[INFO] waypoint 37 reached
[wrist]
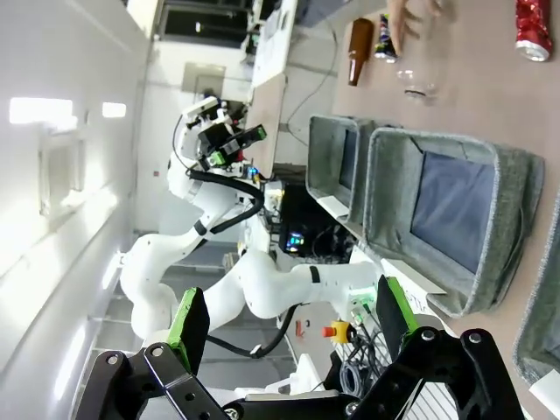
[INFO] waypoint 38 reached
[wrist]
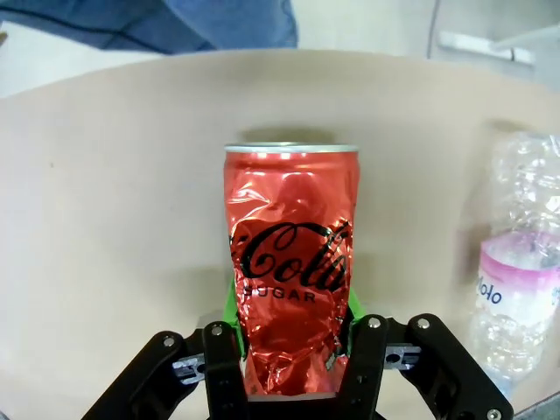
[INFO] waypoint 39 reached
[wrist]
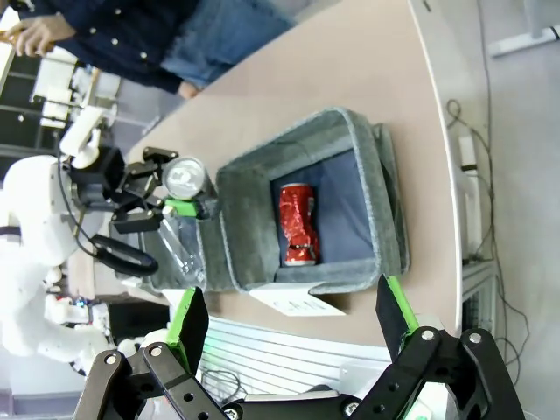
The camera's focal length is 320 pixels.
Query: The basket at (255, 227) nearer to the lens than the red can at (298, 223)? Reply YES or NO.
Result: NO
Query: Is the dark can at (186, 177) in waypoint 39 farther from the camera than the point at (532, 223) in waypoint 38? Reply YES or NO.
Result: YES
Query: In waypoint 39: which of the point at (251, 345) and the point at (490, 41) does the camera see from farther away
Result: the point at (490, 41)
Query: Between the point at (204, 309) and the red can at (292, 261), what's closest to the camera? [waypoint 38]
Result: the red can at (292, 261)
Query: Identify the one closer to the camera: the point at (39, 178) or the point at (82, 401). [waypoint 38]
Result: the point at (39, 178)
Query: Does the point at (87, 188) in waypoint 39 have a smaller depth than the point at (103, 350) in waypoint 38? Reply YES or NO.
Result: NO
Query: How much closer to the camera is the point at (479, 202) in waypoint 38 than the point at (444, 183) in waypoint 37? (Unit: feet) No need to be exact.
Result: 1 ft
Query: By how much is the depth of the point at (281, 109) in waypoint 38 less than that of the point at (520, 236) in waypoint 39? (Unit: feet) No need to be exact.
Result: 3 ft
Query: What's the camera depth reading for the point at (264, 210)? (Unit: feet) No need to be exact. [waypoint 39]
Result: roughly 2 ft
